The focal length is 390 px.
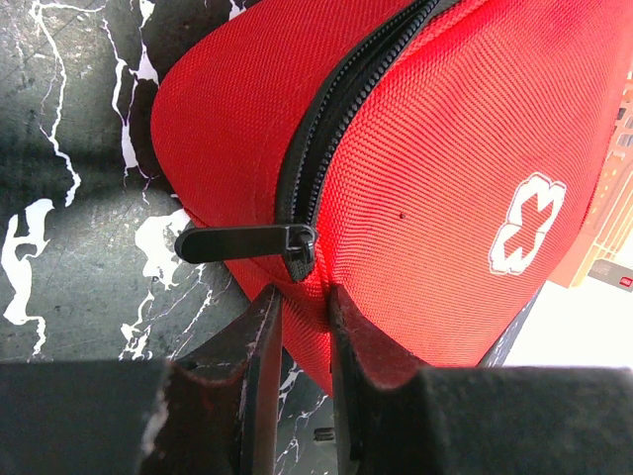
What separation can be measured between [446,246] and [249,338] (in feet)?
0.348

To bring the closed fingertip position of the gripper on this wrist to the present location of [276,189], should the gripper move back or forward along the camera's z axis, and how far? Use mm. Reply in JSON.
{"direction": "back", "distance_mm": 39}

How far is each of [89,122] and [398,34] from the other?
0.361 ft

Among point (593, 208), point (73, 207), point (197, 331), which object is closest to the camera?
point (73, 207)

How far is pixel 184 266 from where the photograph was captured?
192mm

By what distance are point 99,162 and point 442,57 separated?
0.128 meters

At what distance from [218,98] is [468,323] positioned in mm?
168

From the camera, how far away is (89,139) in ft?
0.464

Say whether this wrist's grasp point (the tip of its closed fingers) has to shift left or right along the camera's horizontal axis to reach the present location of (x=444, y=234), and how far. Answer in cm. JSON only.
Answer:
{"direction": "right", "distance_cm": 5.8}

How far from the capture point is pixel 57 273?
0.153 metres

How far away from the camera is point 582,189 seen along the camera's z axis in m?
0.222

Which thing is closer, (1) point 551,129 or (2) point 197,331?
(1) point 551,129

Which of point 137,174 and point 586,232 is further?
point 586,232

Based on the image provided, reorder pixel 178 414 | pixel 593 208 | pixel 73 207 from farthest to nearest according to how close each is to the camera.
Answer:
pixel 593 208, pixel 73 207, pixel 178 414

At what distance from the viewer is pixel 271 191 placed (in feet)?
0.366

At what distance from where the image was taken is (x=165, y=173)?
16.2 centimetres

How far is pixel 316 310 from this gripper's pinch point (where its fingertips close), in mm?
16

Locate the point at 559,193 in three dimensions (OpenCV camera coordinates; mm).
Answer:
(131, -25, 202)

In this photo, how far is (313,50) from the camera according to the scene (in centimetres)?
11.6

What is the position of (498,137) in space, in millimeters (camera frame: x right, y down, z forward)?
(75, -41, 153)

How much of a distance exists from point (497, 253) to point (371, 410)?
16.6 cm

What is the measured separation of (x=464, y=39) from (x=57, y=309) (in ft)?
0.601

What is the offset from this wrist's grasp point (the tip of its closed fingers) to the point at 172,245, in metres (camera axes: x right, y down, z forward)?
(-0.063, -0.016, 0.033)

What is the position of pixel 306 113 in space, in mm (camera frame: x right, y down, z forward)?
(-1, -34, 105)

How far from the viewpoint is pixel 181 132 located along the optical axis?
0.137 m

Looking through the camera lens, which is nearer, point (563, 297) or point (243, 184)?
point (243, 184)

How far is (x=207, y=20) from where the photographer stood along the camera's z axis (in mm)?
152
